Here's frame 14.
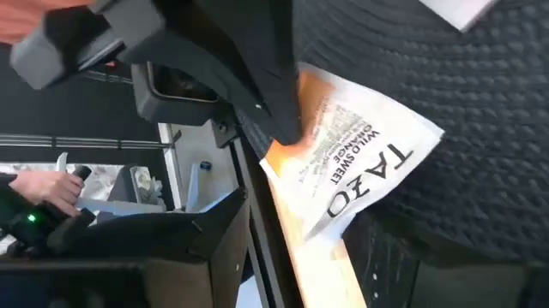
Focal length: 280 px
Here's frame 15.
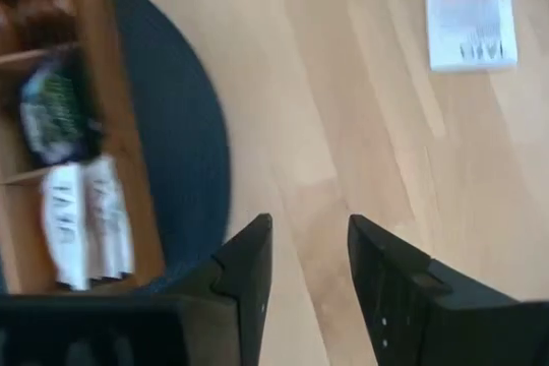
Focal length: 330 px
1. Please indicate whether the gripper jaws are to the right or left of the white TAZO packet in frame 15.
right
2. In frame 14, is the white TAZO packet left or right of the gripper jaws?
right
